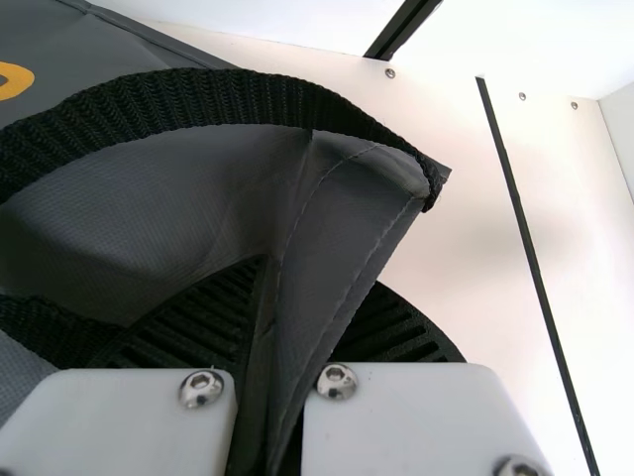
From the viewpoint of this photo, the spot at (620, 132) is 67.1 centimeters away.
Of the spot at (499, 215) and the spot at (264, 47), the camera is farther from the spot at (499, 215).
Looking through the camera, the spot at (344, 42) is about 44.6 centimeters away.
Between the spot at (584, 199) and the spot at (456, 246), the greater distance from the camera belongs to the spot at (584, 199).
